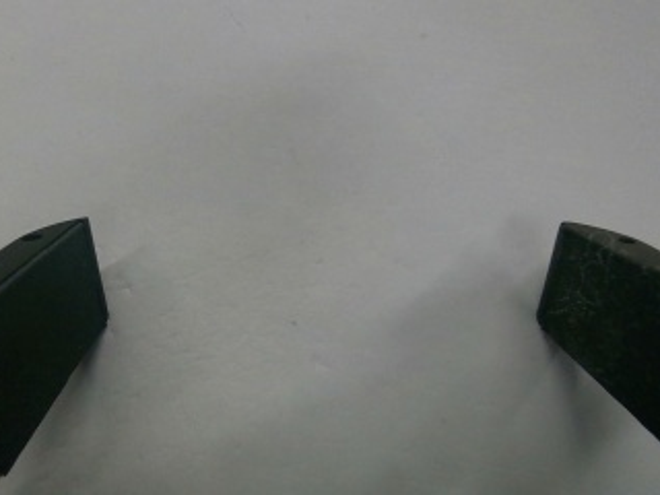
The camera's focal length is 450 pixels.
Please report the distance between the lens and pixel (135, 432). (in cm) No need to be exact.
It's 12 centimeters away.
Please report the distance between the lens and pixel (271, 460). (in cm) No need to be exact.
It's 12 centimeters away.
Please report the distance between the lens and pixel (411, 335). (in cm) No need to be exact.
It's 14 centimeters away.
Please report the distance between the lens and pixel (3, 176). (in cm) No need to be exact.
It's 13 centimeters away.
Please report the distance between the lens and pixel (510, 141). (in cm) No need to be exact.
It's 16 centimeters away.
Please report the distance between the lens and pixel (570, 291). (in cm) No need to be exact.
It's 10 centimeters away.
